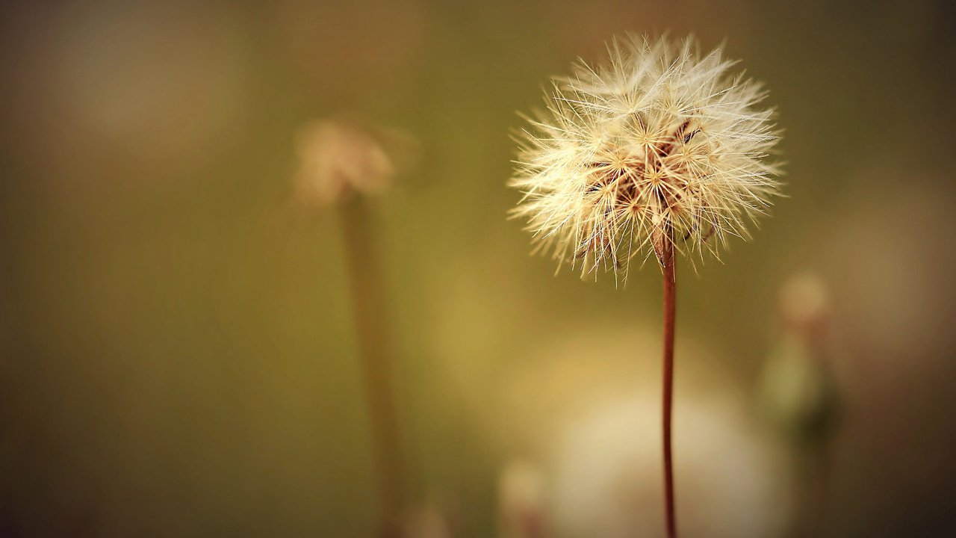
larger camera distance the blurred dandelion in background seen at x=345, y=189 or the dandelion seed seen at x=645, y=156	the blurred dandelion in background
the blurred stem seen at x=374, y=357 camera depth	131mm
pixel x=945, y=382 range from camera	118mm
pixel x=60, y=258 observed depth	126mm
